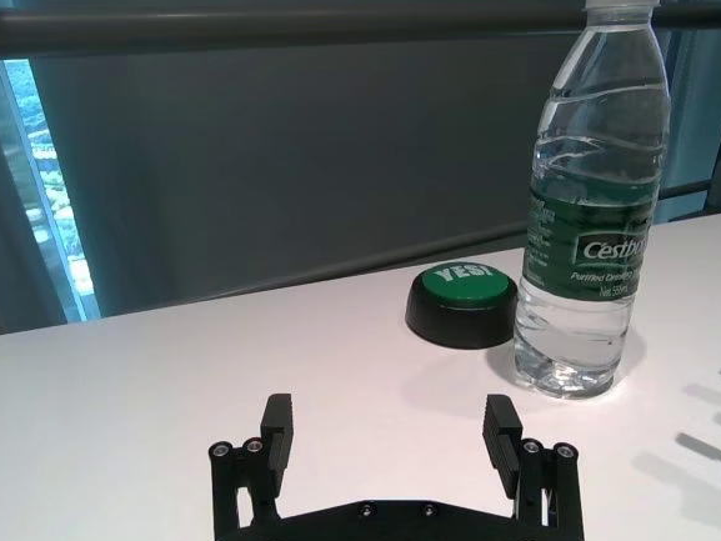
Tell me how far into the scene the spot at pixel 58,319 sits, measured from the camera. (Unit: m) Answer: 0.625 m.
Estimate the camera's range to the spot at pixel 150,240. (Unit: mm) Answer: 727 mm.
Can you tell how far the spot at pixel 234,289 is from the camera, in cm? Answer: 77.5 cm.
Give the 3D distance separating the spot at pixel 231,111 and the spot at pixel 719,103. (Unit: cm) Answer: 111.1 cm.
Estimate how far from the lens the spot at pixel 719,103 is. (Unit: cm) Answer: 112.0 cm.
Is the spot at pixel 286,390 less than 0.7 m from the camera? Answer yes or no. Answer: Yes.
